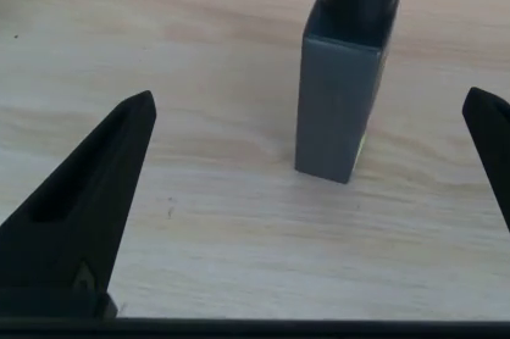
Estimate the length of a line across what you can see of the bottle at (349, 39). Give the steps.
Actual span ≈ 3.3 cm
Opposite edges: (305, 29), (387, 48)
Apparent span = sqrt((387 - 305)^2 + (48 - 29)^2) = 84 px
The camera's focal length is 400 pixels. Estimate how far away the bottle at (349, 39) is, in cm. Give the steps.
Distance from the camera = focal length * actual span / apparent span = 400 * 3.3 / 84 = 15.7 cm
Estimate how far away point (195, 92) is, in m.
0.26
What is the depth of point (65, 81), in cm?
26.6
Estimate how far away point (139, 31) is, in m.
0.30
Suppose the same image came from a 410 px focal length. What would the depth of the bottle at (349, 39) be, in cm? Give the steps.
Distance from the camera = focal length * actual span / apparent span = 410 * 3.3 / 84 = 16.1 cm
